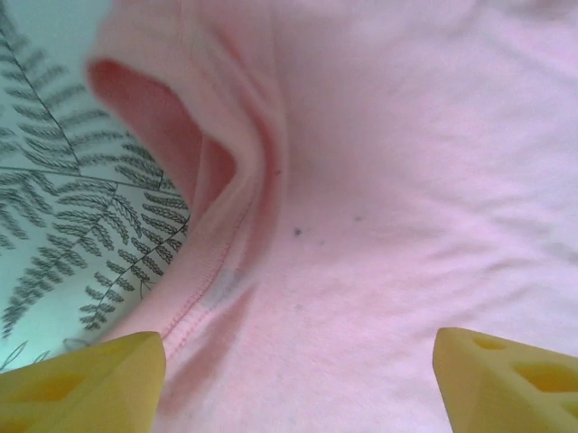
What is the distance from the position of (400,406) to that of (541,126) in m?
0.162

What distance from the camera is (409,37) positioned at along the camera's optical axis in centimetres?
15.7

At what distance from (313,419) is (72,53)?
16.1cm

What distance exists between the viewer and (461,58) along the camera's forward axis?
16.7cm

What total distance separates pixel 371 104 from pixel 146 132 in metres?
0.091

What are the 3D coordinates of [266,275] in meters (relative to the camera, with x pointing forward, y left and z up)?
(0.136, 0.010, -0.023)

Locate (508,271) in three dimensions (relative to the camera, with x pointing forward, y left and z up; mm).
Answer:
(180, -111, -28)

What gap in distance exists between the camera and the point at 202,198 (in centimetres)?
12.6

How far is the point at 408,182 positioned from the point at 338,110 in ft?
0.150

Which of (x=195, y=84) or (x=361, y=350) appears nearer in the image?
(x=195, y=84)

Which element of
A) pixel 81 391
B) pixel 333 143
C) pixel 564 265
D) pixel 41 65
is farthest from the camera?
pixel 564 265

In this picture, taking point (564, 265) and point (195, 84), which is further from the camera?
point (564, 265)

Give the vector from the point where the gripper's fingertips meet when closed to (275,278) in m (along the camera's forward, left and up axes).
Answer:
(0.043, 0.008, 0.011)

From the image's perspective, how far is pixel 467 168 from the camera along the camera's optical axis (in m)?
0.169

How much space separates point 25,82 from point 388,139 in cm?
13.3

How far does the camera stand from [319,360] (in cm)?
14.4

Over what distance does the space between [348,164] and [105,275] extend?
0.328 feet

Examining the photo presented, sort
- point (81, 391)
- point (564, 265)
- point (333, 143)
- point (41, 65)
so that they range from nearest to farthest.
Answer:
point (81, 391)
point (41, 65)
point (333, 143)
point (564, 265)

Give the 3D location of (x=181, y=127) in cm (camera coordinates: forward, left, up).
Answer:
(12.3, 3.9, 3.1)

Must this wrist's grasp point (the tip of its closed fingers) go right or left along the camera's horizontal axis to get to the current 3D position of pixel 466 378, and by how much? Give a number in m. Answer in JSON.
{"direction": "right", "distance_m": 0.037}

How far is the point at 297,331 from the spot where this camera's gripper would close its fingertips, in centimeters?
4.8

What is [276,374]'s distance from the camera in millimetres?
137

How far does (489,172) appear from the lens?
0.572 feet

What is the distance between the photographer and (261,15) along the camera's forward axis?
0.437 feet

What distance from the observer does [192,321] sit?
125mm

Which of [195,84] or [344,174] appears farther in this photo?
[344,174]

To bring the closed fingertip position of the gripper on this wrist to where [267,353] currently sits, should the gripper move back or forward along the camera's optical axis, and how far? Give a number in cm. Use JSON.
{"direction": "forward", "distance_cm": 4.2}
